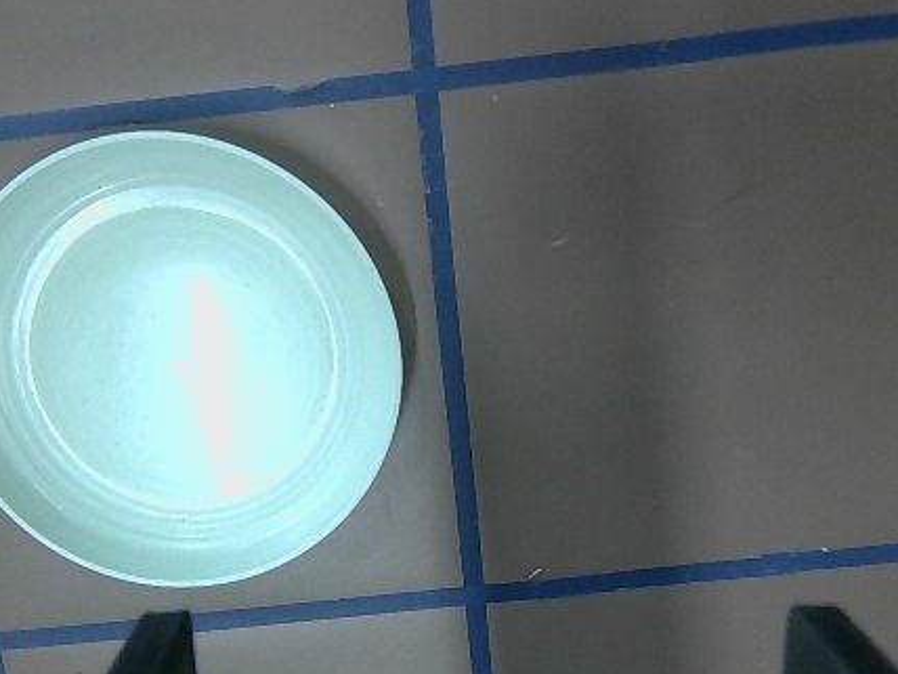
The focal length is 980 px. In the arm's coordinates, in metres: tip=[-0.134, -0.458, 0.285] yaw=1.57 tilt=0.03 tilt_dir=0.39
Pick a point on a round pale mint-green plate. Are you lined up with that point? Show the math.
Round pale mint-green plate: pixel (170, 347)
Spot straight below the gripper: (450, 328)
Offset right in the picture ≈ -0.123 m
Offset up in the picture ≈ -0.005 m
Picture right, in the arm's axes = (cos(yaw), sin(yaw)) = (cos(1.57), sin(1.57)) = (0.001, 1.000)
Picture up, in the arm's axes = (-sin(yaw), cos(yaw)) = (-1.000, 0.001)
Move = offset right × picture right + offset up × picture up = -0.123 × (0.001, 1.000) + (-0.005) × (-1.000, 0.001) = (0.005, -0.123) m
New position = tip + move = (-0.134, -0.458) + (0.005, -0.123) = (-0.129, -0.581) m
Length of the move = √(0.005² + (-0.123)²) = 0.123 m
Lined up (within 0.02 m)? 0.123 ≥ 0.02, so no
